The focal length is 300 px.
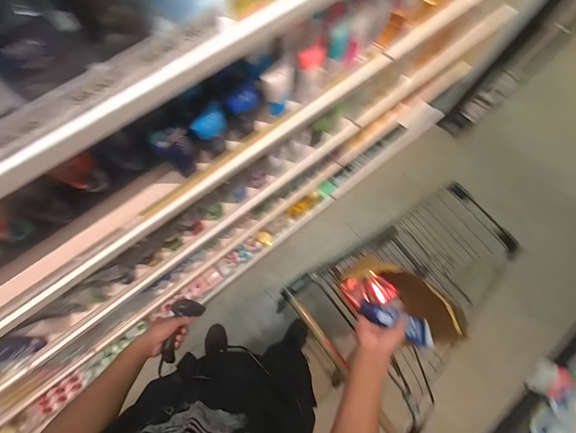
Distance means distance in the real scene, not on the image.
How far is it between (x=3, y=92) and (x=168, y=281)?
1033 millimetres

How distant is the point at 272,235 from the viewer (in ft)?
5.707

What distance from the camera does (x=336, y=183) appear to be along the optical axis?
188.0cm

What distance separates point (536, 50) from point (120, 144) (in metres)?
2.207

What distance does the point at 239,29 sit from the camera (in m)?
0.401

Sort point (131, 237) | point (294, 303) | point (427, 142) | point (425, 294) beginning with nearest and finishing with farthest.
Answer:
point (131, 237) < point (294, 303) < point (425, 294) < point (427, 142)

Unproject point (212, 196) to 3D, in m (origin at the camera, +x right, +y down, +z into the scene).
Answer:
(-0.221, -0.057, 0.869)

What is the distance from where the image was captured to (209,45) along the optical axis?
15.43 inches

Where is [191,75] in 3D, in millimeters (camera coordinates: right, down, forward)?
(-126, -185, 390)

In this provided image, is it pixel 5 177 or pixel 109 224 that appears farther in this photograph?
pixel 109 224

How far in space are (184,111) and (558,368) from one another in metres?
2.305

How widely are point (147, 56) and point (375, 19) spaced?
0.530 m

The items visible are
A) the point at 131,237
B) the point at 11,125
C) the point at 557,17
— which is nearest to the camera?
the point at 11,125

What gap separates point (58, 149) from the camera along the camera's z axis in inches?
13.63

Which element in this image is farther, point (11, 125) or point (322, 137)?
point (322, 137)

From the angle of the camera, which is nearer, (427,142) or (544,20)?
(544,20)

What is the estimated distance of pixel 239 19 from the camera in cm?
39.0

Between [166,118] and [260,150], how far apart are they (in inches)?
8.81

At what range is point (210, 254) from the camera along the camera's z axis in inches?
51.51

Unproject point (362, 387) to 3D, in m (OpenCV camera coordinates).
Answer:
(0.137, 0.315, 0.549)

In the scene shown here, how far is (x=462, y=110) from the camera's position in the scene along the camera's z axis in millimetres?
2226

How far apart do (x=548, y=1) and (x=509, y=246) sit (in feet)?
3.879

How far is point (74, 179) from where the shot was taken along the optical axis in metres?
0.522
